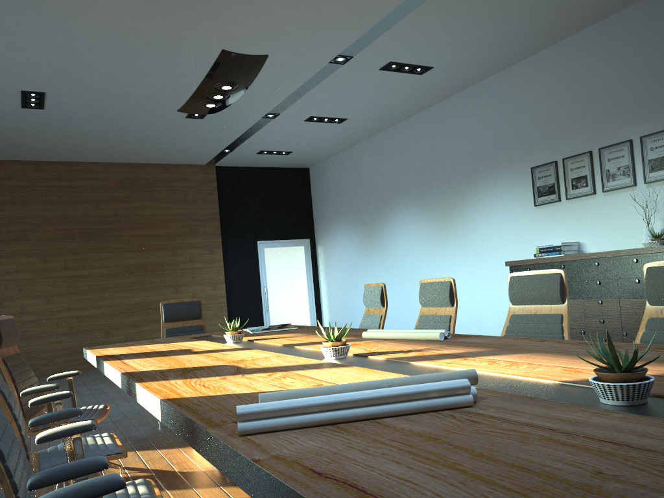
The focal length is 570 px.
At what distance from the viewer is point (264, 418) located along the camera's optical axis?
141cm

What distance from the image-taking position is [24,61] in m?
5.96

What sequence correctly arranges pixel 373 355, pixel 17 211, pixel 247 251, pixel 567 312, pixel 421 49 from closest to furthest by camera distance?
1. pixel 373 355
2. pixel 567 312
3. pixel 421 49
4. pixel 17 211
5. pixel 247 251

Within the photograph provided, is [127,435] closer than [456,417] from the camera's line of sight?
No

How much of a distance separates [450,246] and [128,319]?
19.6 ft

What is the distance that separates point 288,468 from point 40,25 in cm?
552

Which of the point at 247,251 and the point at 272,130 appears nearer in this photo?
the point at 272,130

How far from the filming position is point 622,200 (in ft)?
19.9

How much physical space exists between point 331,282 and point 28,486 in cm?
1043

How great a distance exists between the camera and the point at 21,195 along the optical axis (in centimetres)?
981

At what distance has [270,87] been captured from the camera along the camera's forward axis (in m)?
7.32

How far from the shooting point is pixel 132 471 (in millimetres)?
3870

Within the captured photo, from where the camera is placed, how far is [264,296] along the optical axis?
39.0 ft

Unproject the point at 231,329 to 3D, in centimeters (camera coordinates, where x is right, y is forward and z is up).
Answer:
(-70, 404, -38)

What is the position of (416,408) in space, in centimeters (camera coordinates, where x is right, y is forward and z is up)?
(21, 145, -34)

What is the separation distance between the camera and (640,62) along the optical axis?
5.79 metres

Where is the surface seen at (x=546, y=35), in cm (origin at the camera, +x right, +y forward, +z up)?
(240, 642, 269)

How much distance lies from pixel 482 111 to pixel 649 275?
558cm

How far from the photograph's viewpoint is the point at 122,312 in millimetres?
10471

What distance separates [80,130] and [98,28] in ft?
11.2

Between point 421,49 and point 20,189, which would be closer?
point 421,49

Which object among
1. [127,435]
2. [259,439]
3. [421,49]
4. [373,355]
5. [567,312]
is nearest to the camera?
[259,439]

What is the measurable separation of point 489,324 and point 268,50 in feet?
15.0
